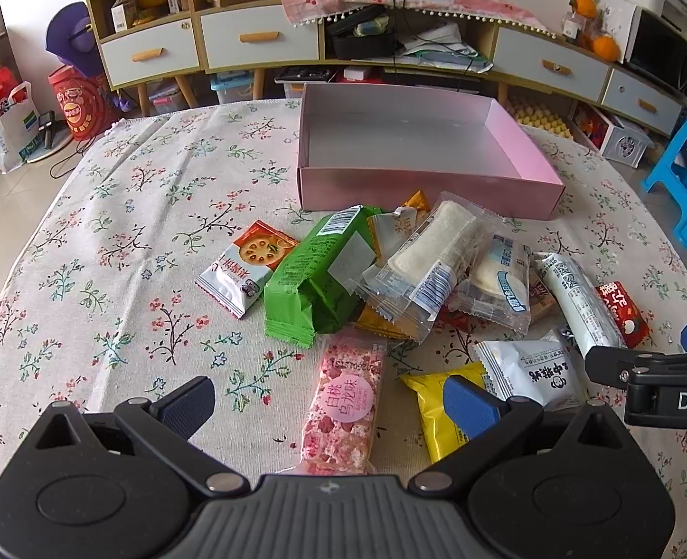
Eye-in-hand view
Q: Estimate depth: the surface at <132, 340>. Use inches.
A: 8.8 in
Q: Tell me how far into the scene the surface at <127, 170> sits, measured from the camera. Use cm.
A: 35.7 cm
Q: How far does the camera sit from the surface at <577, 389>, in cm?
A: 19.1 cm
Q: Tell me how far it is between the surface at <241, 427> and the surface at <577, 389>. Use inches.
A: 8.6 in
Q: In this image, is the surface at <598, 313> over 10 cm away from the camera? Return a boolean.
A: True
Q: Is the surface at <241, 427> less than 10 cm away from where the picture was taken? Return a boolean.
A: False
